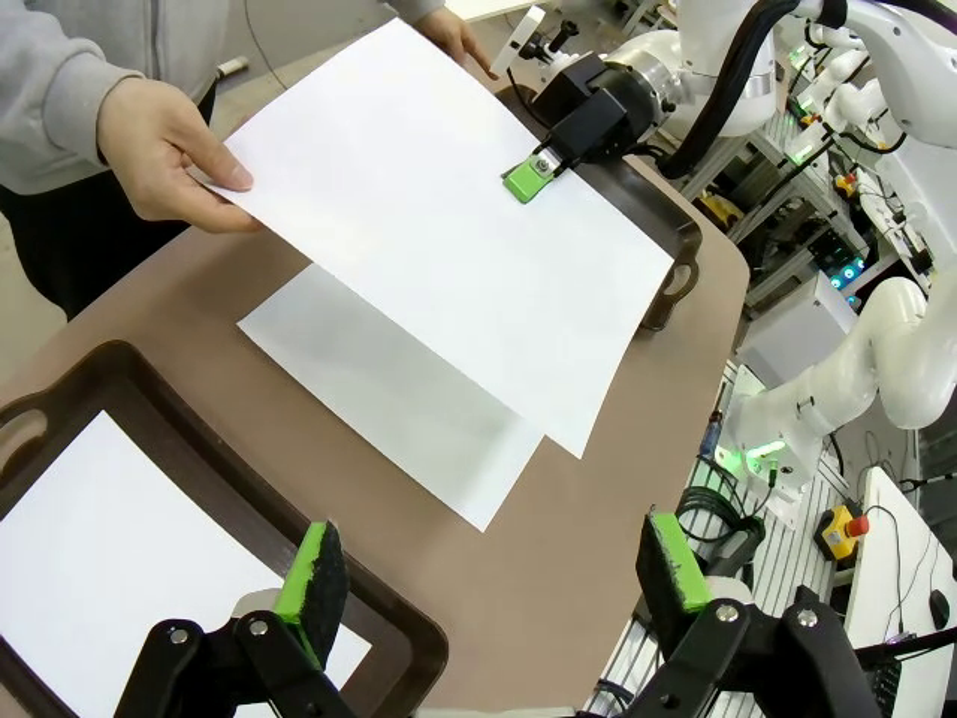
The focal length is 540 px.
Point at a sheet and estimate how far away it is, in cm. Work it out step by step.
Position in the image: (446, 433)
Endpoints: (269, 297), (514, 484)
Size in pixels = sqrt((514 - 269)^2 + (484 - 297)^2) = 308 px
Actual size: about 29.7 cm
Depth = focal length * actual size / size in pixels = 540 * 29.7 / 308 = 52.1 cm
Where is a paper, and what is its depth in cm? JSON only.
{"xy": [377, 160], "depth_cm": 36.3}
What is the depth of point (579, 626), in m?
0.468
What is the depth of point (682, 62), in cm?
44.7
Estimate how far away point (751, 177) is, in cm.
234.4
